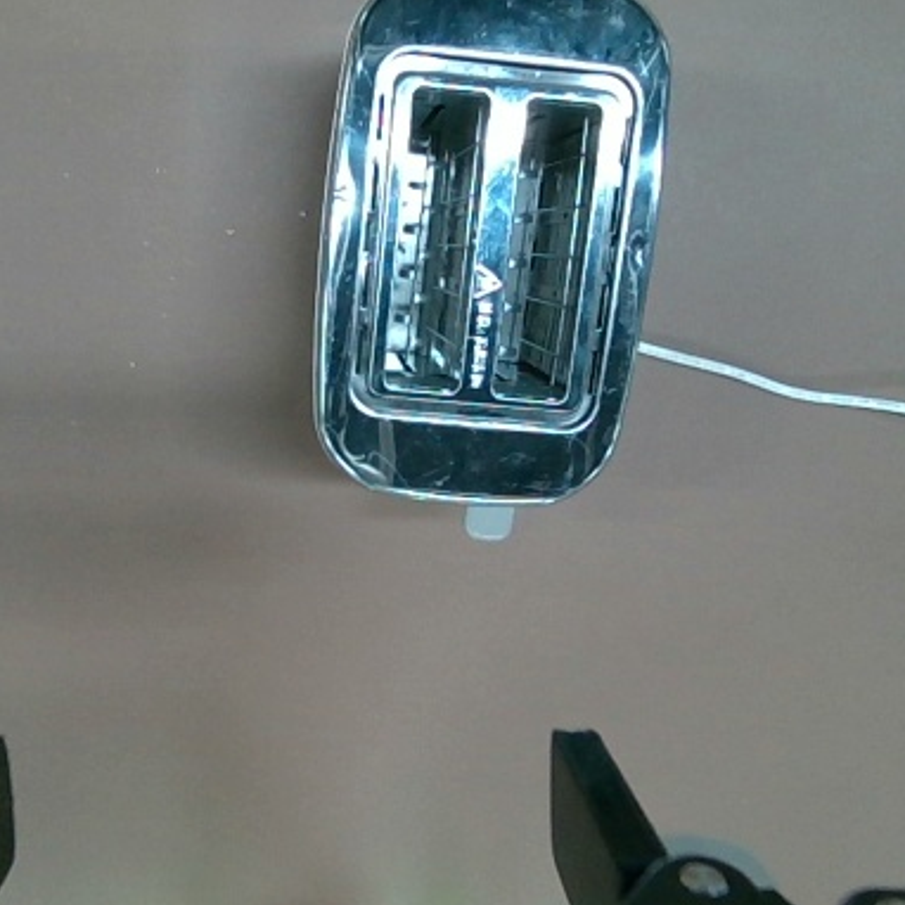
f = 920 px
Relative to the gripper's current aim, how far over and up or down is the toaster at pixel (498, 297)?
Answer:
87mm right, 84mm up
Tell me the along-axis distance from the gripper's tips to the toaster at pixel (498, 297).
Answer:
278mm
